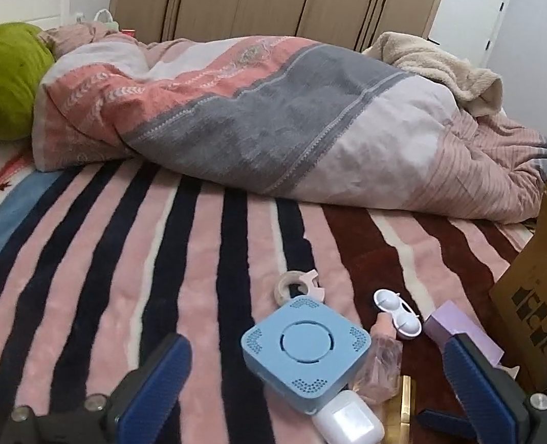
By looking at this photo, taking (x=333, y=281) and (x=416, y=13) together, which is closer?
(x=333, y=281)

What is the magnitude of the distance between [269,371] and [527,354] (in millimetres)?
293

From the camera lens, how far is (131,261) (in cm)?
29.8

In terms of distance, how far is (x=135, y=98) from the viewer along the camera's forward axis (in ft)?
1.23

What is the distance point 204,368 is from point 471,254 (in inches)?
15.08

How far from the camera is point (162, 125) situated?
0.39 m

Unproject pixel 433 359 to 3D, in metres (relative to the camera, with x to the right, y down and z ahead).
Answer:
(0.148, 0.129, 0.248)

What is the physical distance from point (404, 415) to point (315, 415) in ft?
0.23

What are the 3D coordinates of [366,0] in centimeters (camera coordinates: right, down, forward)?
(53.6, -146.2, 160.4)

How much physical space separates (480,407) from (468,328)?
0.744ft

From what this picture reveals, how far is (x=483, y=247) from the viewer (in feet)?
1.35

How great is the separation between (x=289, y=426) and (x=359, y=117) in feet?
1.35

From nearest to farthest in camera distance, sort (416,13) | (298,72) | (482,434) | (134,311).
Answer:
(482,434), (134,311), (298,72), (416,13)

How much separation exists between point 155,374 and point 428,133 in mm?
527

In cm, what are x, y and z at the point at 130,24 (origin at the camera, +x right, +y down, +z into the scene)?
(-96.2, -127.0, 158.0)

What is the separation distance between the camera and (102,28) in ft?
1.85

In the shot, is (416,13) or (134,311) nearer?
(134,311)

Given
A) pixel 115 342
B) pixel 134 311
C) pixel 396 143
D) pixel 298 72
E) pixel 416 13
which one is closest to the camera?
pixel 115 342

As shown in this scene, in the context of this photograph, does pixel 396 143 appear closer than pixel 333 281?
No

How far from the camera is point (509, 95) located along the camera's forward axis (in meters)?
2.04

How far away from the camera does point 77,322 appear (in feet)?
0.75

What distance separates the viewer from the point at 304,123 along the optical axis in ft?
1.46

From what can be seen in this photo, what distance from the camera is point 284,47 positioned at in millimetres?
590
